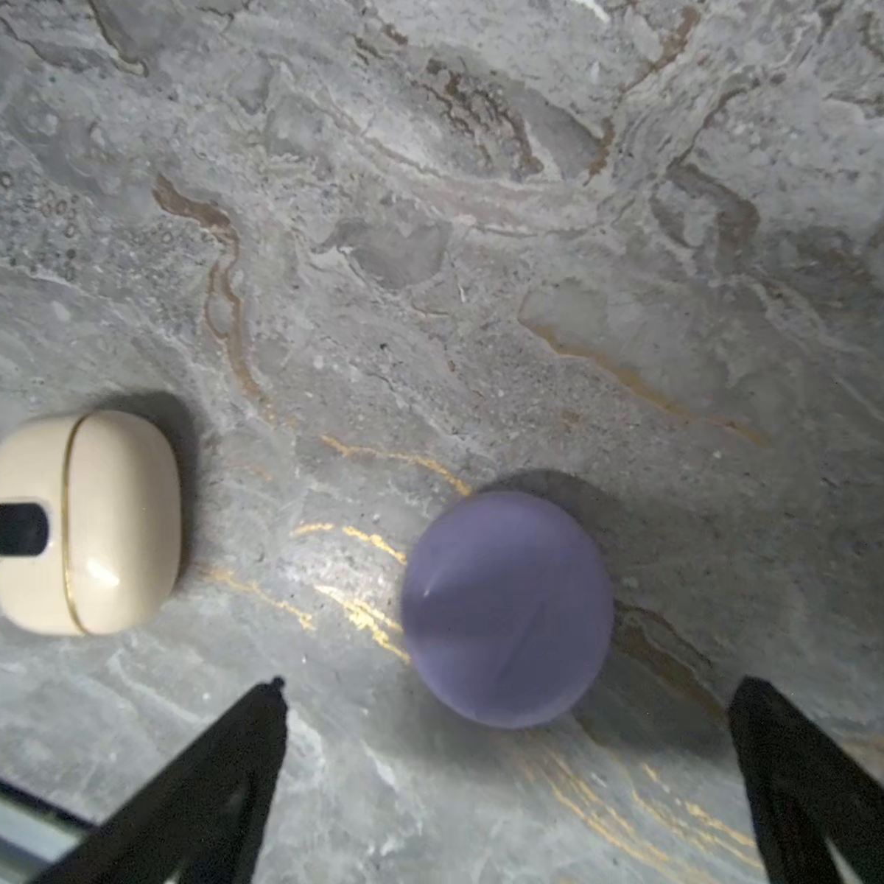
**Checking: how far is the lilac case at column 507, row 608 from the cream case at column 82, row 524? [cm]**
Straight line: 10.3 cm.

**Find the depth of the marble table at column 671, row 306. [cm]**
That's 12.3 cm.

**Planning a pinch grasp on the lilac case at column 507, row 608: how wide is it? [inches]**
1.9 in wide.

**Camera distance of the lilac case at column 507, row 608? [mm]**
It's roughly 106 mm from the lens.

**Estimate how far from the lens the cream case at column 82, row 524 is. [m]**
0.117 m or so.

